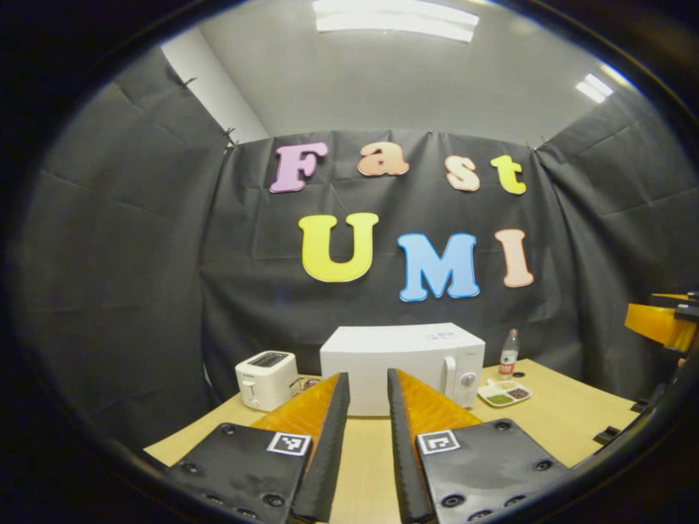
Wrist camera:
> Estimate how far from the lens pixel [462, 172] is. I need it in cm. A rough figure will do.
106
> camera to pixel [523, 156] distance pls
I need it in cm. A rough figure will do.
107
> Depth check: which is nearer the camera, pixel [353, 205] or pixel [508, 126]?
pixel [353, 205]
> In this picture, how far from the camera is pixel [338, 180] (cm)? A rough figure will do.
109
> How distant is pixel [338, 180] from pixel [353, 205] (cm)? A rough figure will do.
19
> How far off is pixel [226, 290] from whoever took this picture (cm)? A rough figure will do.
94
